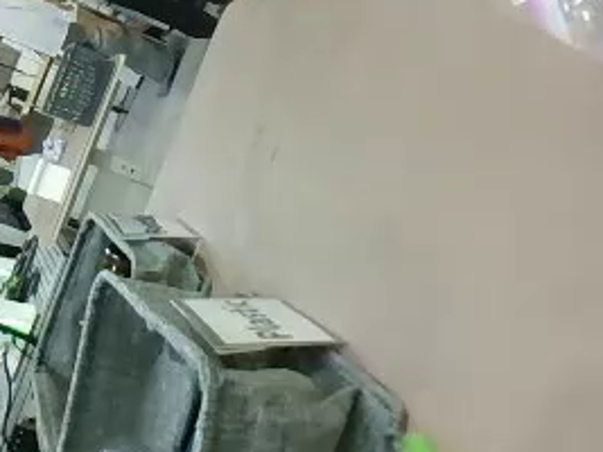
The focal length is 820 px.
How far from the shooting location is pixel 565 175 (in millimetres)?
378

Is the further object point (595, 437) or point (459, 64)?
point (459, 64)

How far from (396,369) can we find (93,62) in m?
2.018

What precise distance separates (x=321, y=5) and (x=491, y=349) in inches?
17.61

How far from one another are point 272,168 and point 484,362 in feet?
1.215

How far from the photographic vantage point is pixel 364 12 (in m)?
0.650

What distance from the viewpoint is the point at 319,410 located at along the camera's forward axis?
0.408 metres

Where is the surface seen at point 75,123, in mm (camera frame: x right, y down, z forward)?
(-651, -301, 2290)

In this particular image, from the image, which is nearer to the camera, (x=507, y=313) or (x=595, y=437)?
(x=595, y=437)

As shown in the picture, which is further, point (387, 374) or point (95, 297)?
point (95, 297)

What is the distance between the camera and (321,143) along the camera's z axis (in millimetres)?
640

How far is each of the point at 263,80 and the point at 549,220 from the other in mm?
486

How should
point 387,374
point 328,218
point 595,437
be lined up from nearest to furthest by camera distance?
point 595,437 < point 387,374 < point 328,218

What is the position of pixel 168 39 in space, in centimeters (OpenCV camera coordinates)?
(-84.1, -121.0, 513.2)

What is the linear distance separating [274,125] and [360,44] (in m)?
0.138

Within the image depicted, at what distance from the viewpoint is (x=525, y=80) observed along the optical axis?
43.1cm

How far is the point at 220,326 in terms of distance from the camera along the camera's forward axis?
0.496m

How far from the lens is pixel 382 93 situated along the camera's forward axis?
0.575m

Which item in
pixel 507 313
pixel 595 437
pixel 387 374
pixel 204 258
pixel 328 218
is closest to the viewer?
pixel 595 437

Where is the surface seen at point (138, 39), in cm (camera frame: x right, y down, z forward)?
(-104.0, -122.3, 515.4)

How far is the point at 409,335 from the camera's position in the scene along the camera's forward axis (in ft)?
1.477

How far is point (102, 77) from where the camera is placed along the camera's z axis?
2.260 meters

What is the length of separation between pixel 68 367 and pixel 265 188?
42.1 cm
